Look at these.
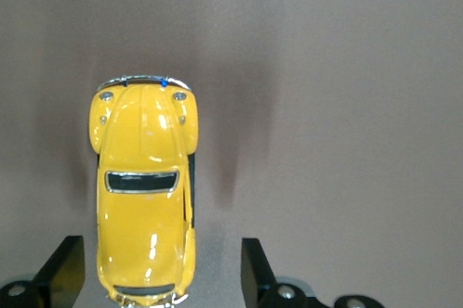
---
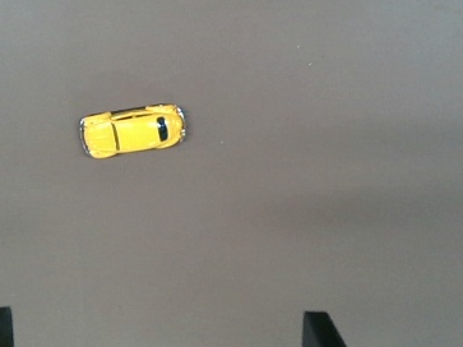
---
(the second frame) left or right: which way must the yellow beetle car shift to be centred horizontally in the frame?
right
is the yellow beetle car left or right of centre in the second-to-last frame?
left
